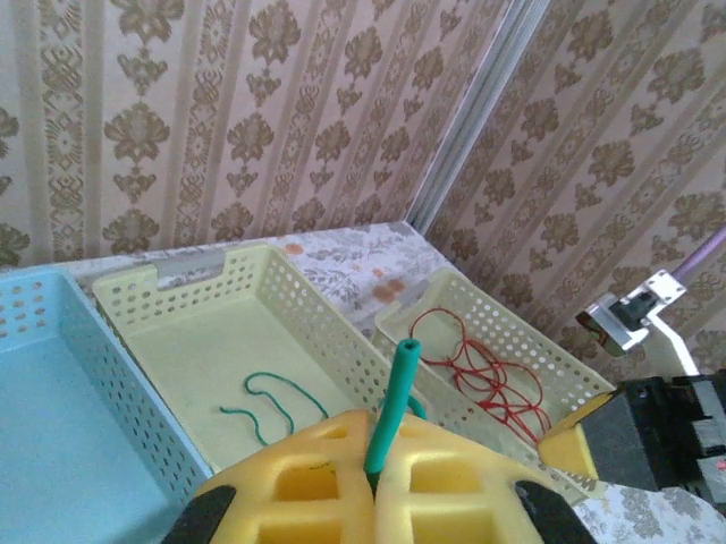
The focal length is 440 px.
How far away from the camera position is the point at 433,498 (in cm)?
6.0

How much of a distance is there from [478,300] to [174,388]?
1.371 ft

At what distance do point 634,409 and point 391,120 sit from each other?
577mm

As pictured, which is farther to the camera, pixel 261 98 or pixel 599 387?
pixel 599 387

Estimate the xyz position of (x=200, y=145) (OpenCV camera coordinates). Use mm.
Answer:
(-207, -158, 547)

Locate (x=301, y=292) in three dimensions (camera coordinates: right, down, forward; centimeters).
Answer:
(-7.8, 2.4, 52.9)

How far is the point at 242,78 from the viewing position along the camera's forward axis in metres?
0.52

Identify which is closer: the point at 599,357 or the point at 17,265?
the point at 17,265

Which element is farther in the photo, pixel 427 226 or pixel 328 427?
pixel 427 226

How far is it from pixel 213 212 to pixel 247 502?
2.011 ft

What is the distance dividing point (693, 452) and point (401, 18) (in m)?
0.59

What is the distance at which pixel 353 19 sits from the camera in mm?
563

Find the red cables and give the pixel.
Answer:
(488, 375)

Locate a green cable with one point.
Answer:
(394,414)

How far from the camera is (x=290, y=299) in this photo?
542mm

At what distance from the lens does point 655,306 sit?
0.29 meters

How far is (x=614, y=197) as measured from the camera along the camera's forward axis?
0.68m

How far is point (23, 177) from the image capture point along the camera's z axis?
0.45 meters

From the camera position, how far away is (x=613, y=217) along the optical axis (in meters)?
0.69
